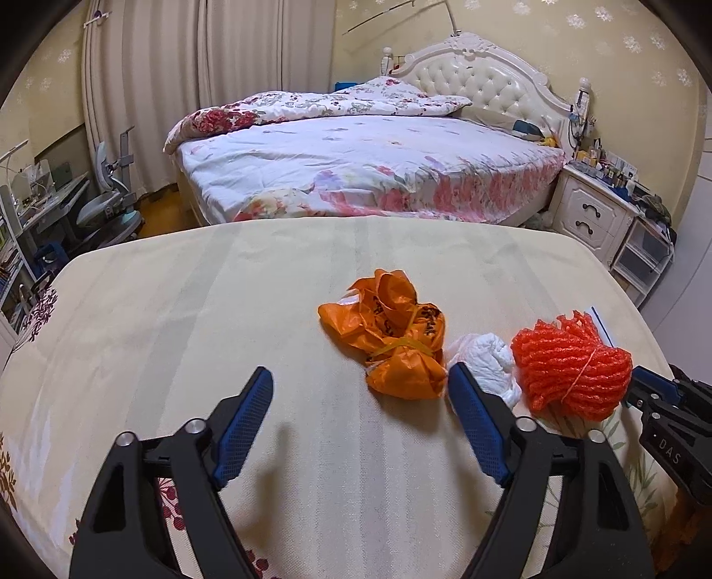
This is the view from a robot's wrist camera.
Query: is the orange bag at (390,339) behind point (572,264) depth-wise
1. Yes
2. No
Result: 2
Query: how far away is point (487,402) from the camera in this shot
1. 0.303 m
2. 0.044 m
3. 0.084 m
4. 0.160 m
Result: 3
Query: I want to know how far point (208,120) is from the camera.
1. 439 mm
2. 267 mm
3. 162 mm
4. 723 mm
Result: 4
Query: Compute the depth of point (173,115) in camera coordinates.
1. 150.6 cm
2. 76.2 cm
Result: 1
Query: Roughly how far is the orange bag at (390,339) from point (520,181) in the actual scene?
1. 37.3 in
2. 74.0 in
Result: 1
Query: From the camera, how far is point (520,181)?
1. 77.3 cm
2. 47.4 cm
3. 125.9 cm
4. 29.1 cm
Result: 1
